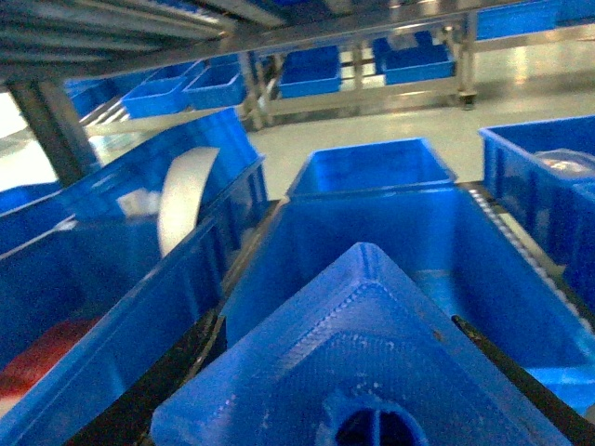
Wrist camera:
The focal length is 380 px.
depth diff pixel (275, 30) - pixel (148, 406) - 81.1 cm
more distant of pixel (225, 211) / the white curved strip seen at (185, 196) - pixel (225, 211)
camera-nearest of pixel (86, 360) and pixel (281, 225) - pixel (86, 360)
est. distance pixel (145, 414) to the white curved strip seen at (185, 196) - 62.6 cm
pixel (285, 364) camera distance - 6.3 cm
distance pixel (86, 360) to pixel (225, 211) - 46.4 cm
